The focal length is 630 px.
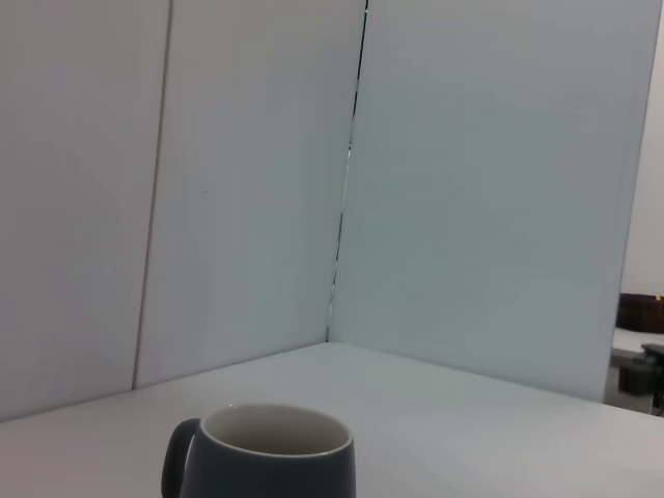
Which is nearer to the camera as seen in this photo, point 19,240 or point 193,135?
point 19,240

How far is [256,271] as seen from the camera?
2.624ft

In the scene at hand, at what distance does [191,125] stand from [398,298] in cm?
43.9

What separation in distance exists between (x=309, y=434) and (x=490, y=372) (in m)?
0.598

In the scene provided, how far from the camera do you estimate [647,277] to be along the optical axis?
202.8 centimetres

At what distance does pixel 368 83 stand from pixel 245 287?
394mm

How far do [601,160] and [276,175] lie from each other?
418mm

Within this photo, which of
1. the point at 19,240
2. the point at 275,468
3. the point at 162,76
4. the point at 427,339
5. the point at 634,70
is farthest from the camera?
the point at 427,339

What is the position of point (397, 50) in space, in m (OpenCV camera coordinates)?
(0.109, -0.302, 0.950)

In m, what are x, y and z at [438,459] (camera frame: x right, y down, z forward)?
(0.098, 0.179, 0.549)

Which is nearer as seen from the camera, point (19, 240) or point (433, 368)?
point (19, 240)

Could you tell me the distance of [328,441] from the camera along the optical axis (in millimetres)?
340

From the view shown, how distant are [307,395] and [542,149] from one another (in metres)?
0.456

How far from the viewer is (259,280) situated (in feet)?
2.658

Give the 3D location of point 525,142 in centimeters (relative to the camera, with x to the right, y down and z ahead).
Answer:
(27.2, -14.9, 86.4)

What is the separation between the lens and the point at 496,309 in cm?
88.7

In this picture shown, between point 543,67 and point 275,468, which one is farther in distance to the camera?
point 543,67

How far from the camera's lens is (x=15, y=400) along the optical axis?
20.73 inches

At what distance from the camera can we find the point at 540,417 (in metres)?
0.714

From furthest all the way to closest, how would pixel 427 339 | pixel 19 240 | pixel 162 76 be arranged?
1. pixel 427 339
2. pixel 162 76
3. pixel 19 240

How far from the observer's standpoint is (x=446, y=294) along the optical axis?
3.019ft

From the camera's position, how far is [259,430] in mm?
350

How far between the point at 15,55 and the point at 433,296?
0.633 metres
